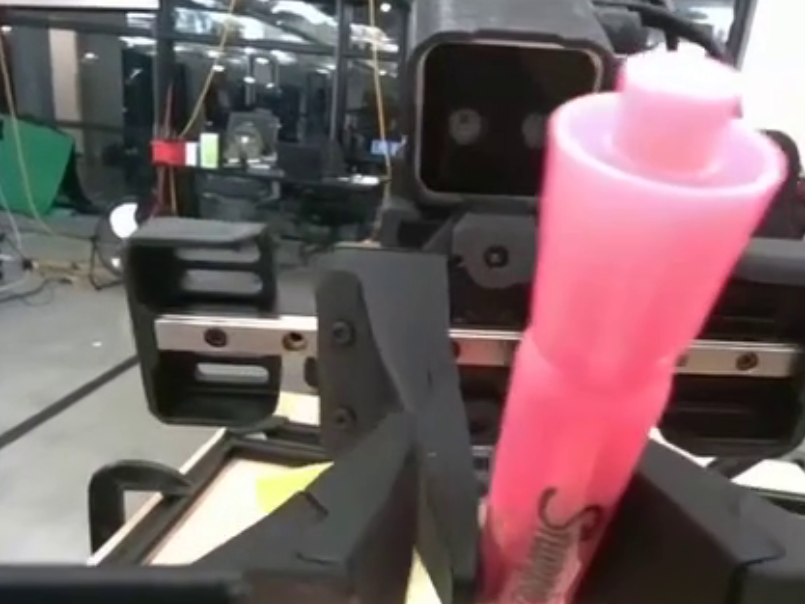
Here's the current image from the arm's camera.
Lining my fingers up with the pink plastic marker takes a sideways move of 8mm right.
Relative to the camera, the pink plastic marker sits at a depth of 52mm.
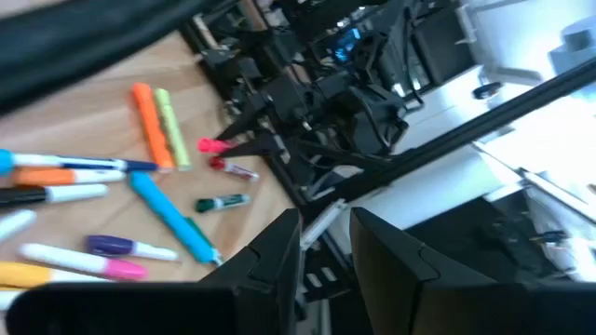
Lining my fingers up with the pink marker at (54, 256) takes a sideways move of 174mm left.
Relative to the camera, the light blue marker at (206, 254) sits at a depth of 328mm.
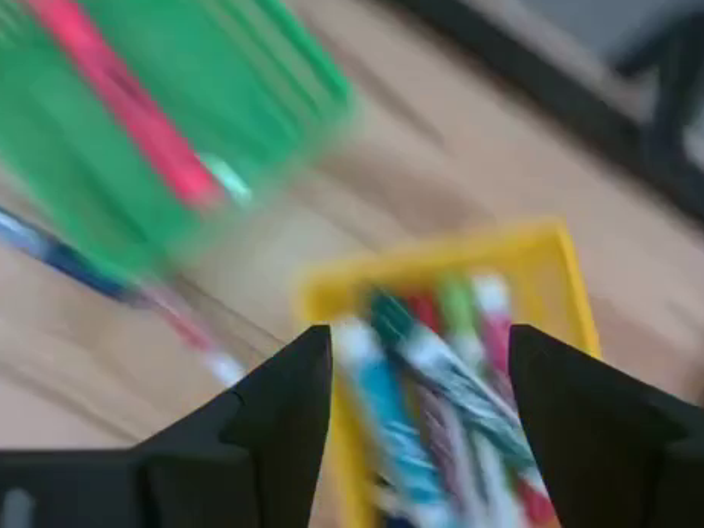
Lining my fingers up with the green basket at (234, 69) takes a sideways move of 77mm left.
Relative to the camera, the green basket sits at a depth of 237mm.
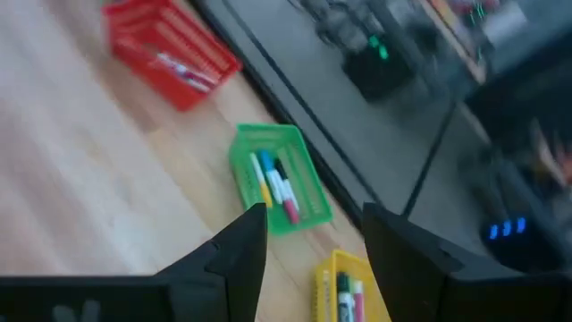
Lining my fingers up with the green basket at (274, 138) takes a sideways move of 29mm left.
Relative to the camera, the marker at (279, 166) sits at a depth of 452mm.
